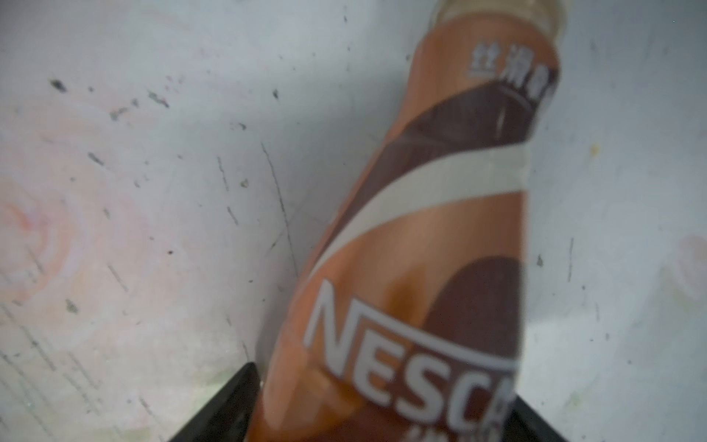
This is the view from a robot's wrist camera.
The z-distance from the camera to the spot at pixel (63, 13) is 7.1 centimeters.
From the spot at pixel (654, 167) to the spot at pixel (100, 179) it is 21.2 centimeters.
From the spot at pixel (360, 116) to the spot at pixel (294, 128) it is 2.3 centimeters.
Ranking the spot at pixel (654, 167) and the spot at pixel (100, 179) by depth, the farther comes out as the spot at pixel (654, 167).
